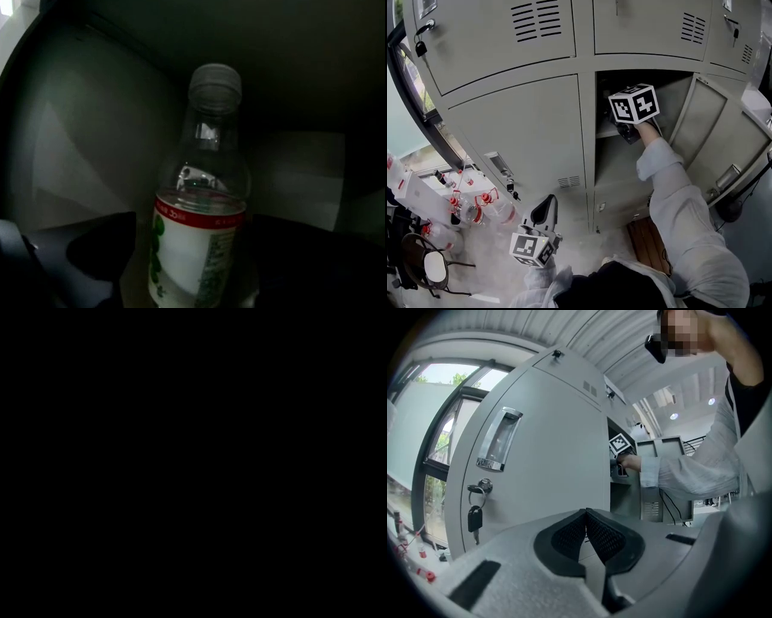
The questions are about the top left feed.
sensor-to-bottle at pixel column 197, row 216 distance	0.064 meters
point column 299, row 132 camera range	0.242 meters
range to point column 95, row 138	0.094 meters
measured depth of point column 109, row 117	0.101 meters
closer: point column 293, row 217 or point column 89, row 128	Point column 89, row 128
